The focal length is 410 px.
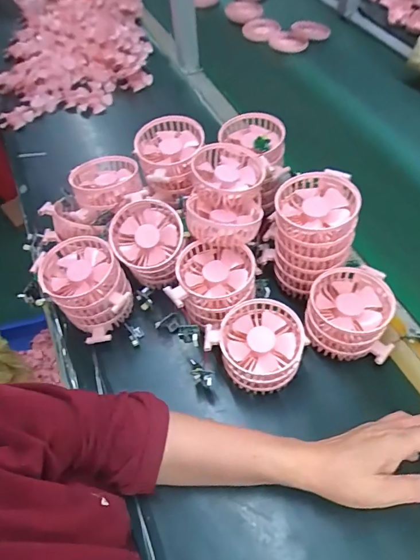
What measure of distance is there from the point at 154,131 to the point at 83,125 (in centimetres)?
44.2

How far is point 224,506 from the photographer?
0.428 meters

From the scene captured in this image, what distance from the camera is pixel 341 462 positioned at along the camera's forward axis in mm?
355

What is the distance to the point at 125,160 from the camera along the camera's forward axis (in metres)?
0.588

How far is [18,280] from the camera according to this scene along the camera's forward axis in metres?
1.862

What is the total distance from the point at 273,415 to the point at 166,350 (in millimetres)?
160

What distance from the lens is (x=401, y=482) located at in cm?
34.7

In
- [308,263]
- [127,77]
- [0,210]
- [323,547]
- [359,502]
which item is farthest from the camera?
[0,210]

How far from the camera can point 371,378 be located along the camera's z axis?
49.2 cm

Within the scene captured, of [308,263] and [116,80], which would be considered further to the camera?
[116,80]

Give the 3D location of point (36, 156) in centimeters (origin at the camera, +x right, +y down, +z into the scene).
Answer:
(-35.5, -25.3, 82.9)

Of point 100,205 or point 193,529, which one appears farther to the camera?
point 100,205

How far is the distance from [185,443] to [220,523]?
0.102m

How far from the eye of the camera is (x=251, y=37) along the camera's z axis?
1054 mm

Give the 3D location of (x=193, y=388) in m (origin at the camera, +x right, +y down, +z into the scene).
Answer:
(-0.020, 0.135, 0.506)

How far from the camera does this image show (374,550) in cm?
38.7

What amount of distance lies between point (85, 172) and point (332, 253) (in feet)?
1.194

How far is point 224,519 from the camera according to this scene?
1.378 feet

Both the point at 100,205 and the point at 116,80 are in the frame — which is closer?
the point at 100,205

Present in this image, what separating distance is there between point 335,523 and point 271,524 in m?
0.063

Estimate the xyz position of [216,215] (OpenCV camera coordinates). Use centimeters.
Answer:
(0.8, -8.0, 50.1)

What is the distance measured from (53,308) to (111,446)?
281 mm

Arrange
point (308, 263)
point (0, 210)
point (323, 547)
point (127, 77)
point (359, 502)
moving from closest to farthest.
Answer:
point (359, 502)
point (323, 547)
point (308, 263)
point (127, 77)
point (0, 210)
